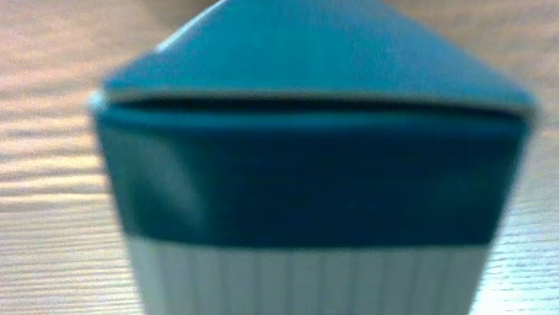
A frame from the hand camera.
Q: Along the viewing direction, how far away is pixel (22, 20)?
A: 18.6 centimetres
Q: Checking: how far is pixel (22, 12) from my camera right now?
A: 18.5 centimetres
Q: What distance is there between pixel (22, 20) and pixel (58, 51)?
A: 1.9 centimetres
Q: Any idea how far pixel (22, 12) is from pixel (47, 107)?
A: 4.1 centimetres
Q: how far between pixel (151, 35) and pixel (79, 176)
A: 7.8 centimetres
Q: Tell me if pixel (58, 51) is beyond 10 centimetres from the camera. Write 1 for yes and 0 for no.
A: 1
Q: Which is at less depth: pixel (79, 176) or pixel (558, 144)?
A: pixel (558, 144)
